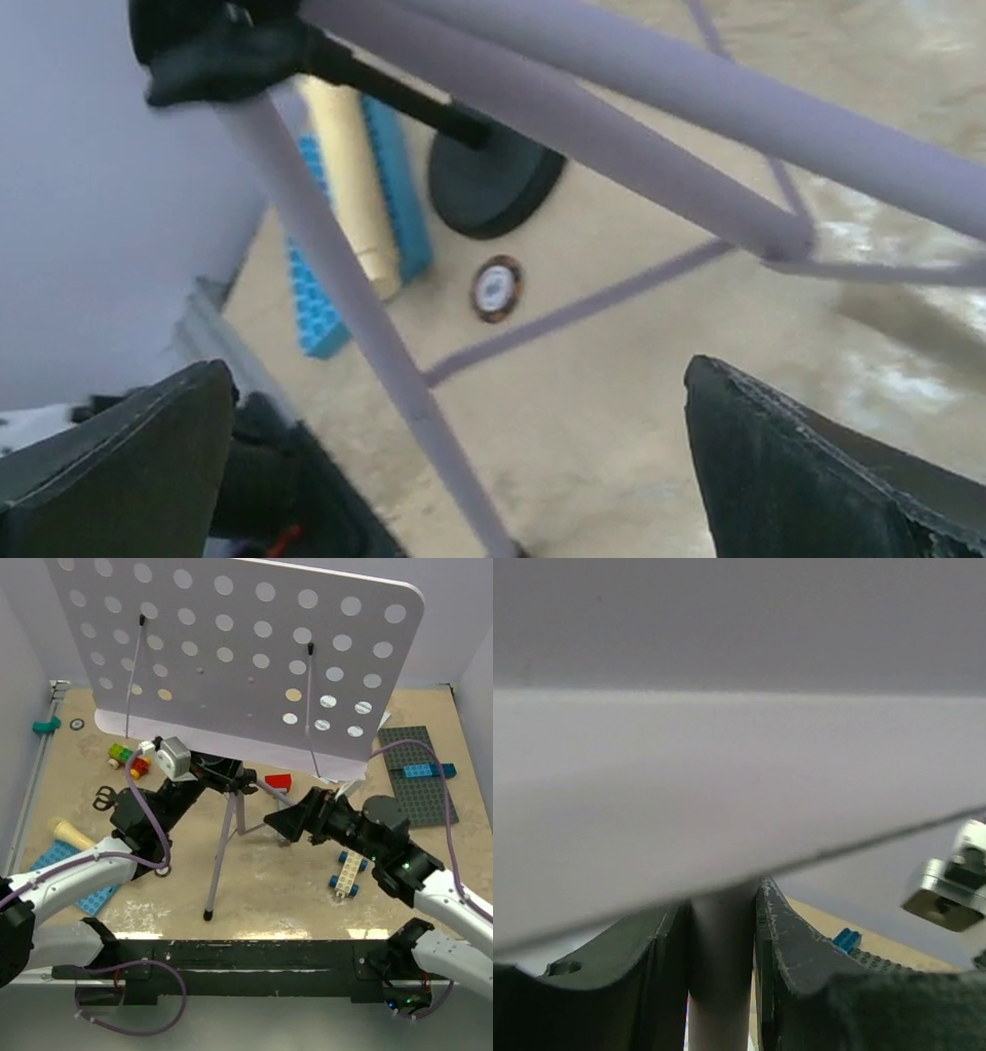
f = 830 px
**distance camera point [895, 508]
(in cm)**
8cm from the camera.

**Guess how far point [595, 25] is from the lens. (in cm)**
Roughly 16cm.

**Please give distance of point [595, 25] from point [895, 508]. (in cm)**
My estimate is 10cm.

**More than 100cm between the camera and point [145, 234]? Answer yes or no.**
No

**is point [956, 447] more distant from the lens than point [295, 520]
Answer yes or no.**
No

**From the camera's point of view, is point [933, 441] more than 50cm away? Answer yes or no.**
No

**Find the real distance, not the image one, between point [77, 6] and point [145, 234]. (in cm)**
About 20cm apart.

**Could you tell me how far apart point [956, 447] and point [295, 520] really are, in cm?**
They're about 40cm apart.

